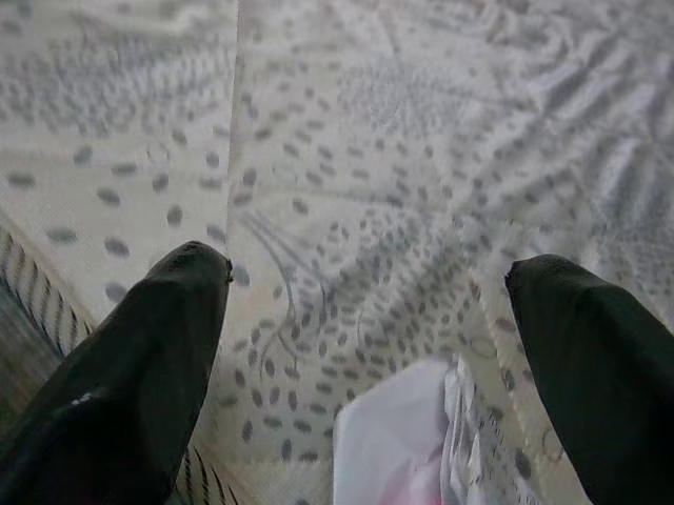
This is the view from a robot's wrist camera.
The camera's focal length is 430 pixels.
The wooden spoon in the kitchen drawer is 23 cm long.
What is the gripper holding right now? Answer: Nothing
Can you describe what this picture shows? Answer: Two dark gripper fingers are open above a pale fabric with a grey leaf-like pattern, with a crumpled white and pink item near the bottom edge.
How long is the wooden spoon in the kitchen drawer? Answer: The wooden spoon is 23 cm long.
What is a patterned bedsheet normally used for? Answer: Covering a mattress
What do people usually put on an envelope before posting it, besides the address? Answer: A postage stamp
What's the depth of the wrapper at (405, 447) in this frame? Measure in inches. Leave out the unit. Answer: 4.9
